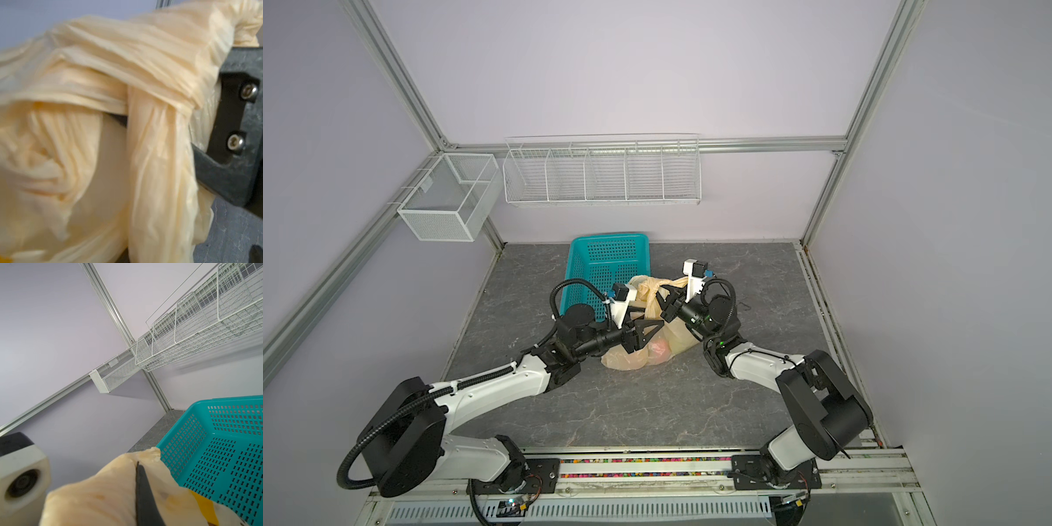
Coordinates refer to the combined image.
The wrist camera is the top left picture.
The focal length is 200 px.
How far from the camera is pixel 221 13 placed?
67 millimetres

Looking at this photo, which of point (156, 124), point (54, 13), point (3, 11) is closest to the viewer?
point (156, 124)

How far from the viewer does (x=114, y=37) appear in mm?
71

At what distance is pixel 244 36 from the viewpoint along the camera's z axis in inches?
3.19

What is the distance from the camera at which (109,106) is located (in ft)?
0.24

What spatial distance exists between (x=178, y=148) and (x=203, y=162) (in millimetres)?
18

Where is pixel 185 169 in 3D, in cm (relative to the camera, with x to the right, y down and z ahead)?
(1.8, 1.2, 6.5)

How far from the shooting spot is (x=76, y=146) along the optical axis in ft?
0.25

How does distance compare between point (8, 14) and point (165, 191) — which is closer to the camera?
point (165, 191)

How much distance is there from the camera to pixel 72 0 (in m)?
0.53

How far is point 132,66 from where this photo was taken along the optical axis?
67mm

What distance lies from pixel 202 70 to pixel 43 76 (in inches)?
1.99

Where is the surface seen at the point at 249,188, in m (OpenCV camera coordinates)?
(0.049, 0.022, 0.073)

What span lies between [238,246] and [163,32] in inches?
15.09

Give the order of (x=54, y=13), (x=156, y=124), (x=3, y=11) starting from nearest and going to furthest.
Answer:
(x=156, y=124)
(x=3, y=11)
(x=54, y=13)

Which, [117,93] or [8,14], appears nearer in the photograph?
[117,93]

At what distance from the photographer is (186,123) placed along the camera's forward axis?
0.216 ft

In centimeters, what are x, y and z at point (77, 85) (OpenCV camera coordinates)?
(-1.6, -1.3, 7.2)

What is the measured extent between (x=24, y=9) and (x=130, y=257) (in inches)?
20.82

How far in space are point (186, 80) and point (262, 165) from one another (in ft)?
0.16

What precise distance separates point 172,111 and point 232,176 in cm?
3.8

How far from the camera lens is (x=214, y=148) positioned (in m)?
0.08
